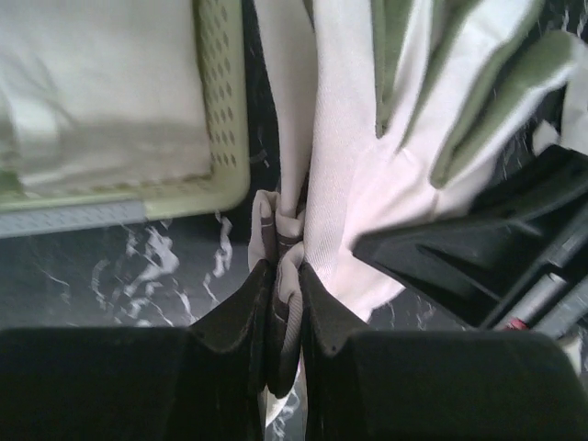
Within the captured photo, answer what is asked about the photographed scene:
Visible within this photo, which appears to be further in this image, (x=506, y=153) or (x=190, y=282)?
(x=506, y=153)

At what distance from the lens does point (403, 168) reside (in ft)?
0.538

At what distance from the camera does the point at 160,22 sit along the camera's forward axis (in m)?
0.247

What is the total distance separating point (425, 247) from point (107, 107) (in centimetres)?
22.2

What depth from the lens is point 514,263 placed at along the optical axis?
0.181 m

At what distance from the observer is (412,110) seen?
0.149 m

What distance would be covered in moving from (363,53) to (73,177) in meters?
0.205

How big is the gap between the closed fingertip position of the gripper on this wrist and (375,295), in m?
0.099

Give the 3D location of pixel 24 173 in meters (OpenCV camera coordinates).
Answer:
(-0.164, -0.032, 0.223)

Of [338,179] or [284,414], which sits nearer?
[338,179]

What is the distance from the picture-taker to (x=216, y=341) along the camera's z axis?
70mm

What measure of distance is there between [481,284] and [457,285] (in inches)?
0.58

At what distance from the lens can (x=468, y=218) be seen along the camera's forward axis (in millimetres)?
183

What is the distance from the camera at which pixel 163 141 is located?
262mm

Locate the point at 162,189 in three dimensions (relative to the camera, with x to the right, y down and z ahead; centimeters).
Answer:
(-8.5, -2.3, 24.5)

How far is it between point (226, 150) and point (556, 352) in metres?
0.240

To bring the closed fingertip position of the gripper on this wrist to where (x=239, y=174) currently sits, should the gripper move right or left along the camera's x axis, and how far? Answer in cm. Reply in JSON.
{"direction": "left", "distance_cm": 3.2}

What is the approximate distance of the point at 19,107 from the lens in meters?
0.212

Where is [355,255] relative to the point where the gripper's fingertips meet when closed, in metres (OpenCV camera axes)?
(0.039, 0.000, 0.056)

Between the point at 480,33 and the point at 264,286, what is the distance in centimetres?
13.1

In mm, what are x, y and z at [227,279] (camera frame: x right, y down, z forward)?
(-54, 51, 327)

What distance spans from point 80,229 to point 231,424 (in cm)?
25.6

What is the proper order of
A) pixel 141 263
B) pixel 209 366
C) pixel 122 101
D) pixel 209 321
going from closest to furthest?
pixel 209 366
pixel 209 321
pixel 122 101
pixel 141 263

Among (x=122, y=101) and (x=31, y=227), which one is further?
(x=122, y=101)

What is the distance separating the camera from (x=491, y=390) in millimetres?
30

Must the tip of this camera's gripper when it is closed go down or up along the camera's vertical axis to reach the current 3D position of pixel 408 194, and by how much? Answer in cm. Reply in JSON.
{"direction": "up", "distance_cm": 3.3}

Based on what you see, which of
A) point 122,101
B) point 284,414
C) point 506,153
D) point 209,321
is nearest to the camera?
point 209,321
